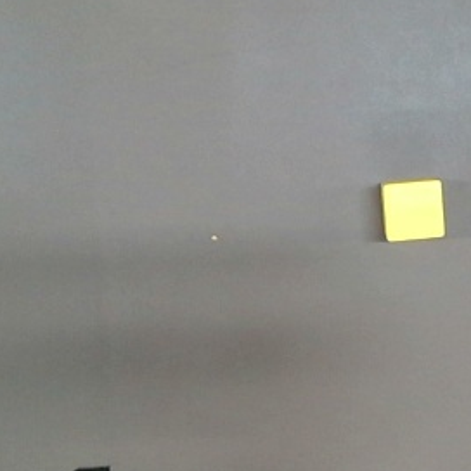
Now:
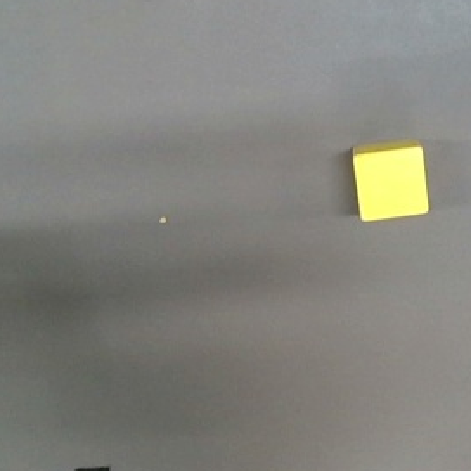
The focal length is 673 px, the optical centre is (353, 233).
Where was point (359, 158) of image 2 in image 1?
[387, 187]
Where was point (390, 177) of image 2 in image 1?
[413, 203]
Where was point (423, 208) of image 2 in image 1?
[440, 233]
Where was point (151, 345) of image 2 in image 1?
[194, 349]
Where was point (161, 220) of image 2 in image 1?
[214, 237]
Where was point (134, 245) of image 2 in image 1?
[188, 257]
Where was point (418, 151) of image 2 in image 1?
[437, 184]
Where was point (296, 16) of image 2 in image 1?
[340, 72]
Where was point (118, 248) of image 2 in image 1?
[174, 260]
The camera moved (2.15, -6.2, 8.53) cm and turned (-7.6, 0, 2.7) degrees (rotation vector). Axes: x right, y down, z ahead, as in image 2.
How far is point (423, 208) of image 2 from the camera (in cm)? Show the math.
In image 1: (440, 233)
Lens distortion: small
Without the rotation = (440, 233) rotated by (7.6, 0, -2.7) degrees = (439, 139)
Disparity in y = 139 - 208 = -69 px
Pixels from centre = 139 - 233 = -94 px
Depth = (focal length * move down - pixels from centre * move ahead) / disparity = (673 * (-6.2) - (-94) * 8.53) / (-69) = (-4172.6 - (-801.82)) / (-69) = -3370.78 / (-69) = 48.9 cm
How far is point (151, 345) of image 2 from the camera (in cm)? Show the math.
In image 1: (194, 349)
Lens distortion: small
Without the rotation = (194, 349) rotated by (7.6, 0, -2.7) degrees = (200, 266)
Disparity in y = 266 - 345 = -79 px
Pixels from centre = 266 - 233 = 33 px
Depth = (focal length * move down - pixels from centre * move ahead) / disparity = (673 * (-6.2) - 33 * 8.53) / (-79) = (-4172.6 - 281.49) / (-79) = -4454.09 / (-79) = 56.4 cm
